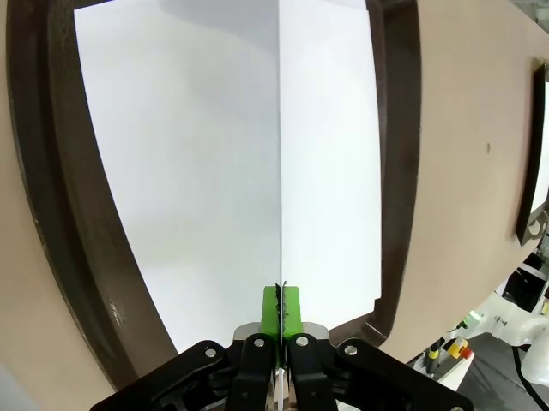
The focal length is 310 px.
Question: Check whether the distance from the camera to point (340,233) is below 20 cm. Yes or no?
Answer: No

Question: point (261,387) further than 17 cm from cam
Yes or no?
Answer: No

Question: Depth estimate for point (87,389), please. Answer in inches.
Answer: Roughly 8.2 in

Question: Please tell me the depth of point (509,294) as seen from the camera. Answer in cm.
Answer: Roughly 220.9 cm

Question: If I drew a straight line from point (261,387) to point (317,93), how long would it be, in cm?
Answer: Roughly 19.1 cm

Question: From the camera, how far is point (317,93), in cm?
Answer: Roughly 21.2 cm

